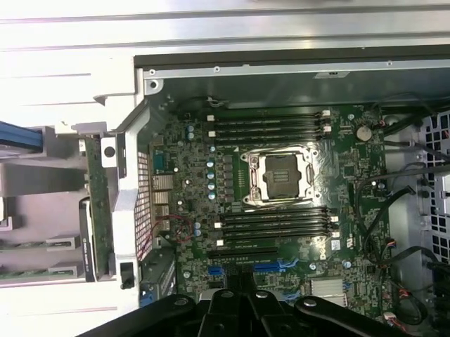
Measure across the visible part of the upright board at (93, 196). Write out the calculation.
Real span ≈ 15.8 cm
Edges: (90, 137), (99, 278)
Apparent span = sqrt((99 - 90)^2 + (278 - 137)^2) = 141 px
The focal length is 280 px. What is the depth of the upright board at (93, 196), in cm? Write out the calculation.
Depth = focal length * real span / apparent span = 280 * 15.8 / 141 = 31.4 cm
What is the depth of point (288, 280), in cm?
36.1
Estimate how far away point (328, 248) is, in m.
0.363
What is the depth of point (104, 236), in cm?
32.5
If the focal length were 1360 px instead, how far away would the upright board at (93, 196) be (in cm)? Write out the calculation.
Depth = focal length * real span / apparent span = 1360 * 15.8 / 141 = 152.4 cm
